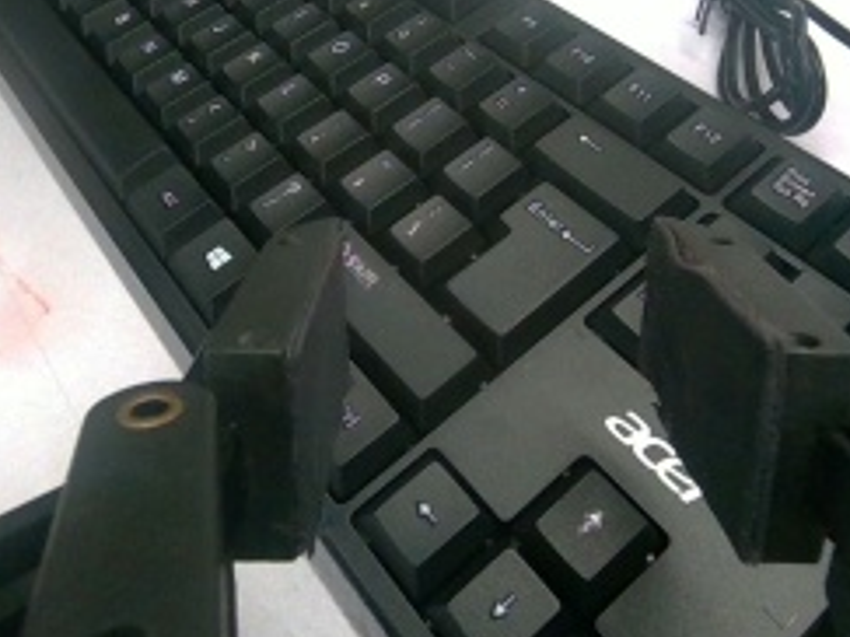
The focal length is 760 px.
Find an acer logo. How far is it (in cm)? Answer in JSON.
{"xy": [627, 425], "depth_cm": 13.5}
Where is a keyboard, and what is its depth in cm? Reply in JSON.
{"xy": [274, 64], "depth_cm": 20.1}
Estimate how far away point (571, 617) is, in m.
0.118
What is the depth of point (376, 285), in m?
0.155
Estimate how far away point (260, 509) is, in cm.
7.5
